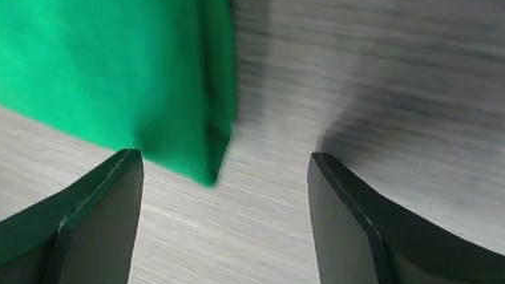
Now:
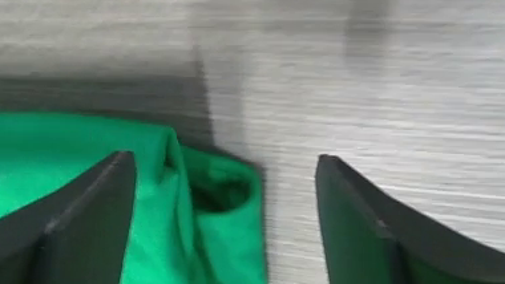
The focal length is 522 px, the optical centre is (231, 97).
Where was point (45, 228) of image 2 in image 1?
on the gripper
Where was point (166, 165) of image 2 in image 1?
moved
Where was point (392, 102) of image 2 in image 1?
out of view
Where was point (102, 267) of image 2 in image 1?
on the gripper
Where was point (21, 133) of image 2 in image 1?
out of view
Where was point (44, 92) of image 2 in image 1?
out of view
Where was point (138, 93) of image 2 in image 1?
out of view
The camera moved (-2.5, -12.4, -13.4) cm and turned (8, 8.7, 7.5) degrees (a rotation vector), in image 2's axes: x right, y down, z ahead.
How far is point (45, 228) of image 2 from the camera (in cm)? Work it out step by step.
Same point in image 1: it moves with the camera, so can't triangulate
Depth ≈ 8.6 cm
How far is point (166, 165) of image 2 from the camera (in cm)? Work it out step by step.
Same point in image 1: it moved, so can't triangulate
Depth ≈ 18.7 cm
